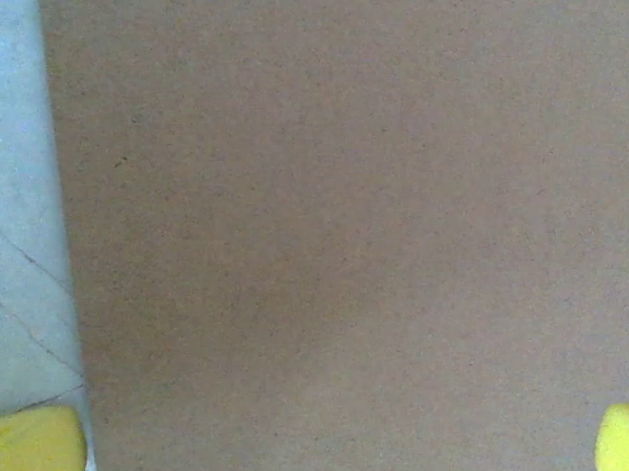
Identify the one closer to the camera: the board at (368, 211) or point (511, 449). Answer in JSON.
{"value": "board at (368, 211)"}
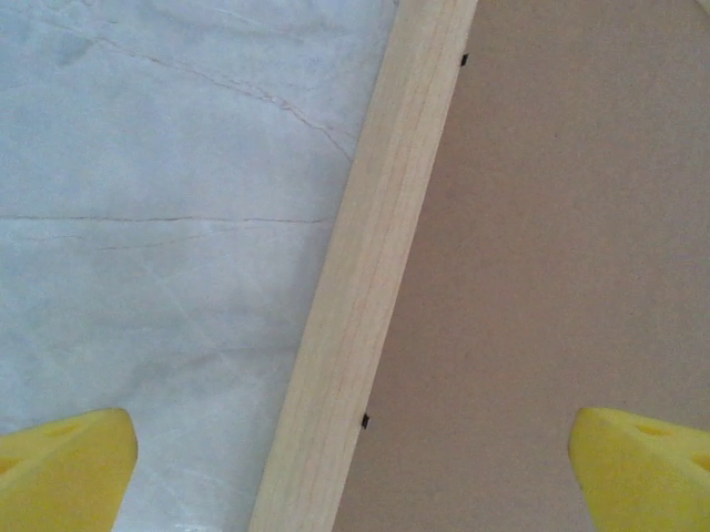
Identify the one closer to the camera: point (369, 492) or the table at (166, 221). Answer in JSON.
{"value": "table at (166, 221)"}
